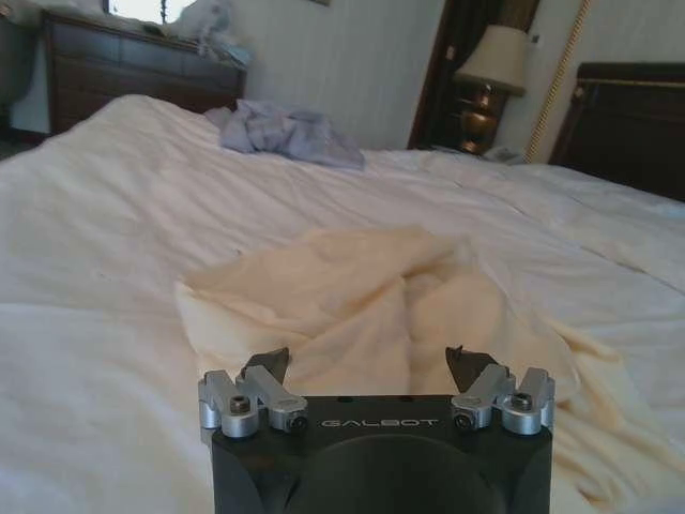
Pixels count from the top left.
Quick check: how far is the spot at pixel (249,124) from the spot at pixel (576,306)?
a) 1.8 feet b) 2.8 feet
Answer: b
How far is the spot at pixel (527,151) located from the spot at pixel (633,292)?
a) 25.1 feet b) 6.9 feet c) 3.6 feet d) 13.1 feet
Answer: b
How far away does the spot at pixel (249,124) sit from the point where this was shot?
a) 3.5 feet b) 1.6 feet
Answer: a
